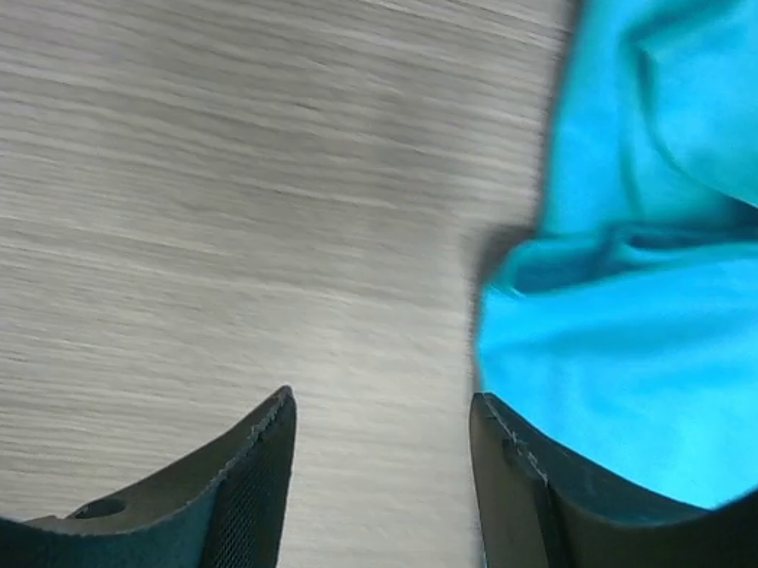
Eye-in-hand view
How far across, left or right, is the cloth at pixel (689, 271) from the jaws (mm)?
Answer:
right: 107 mm
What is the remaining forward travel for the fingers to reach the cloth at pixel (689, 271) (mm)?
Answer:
roughly 63 mm
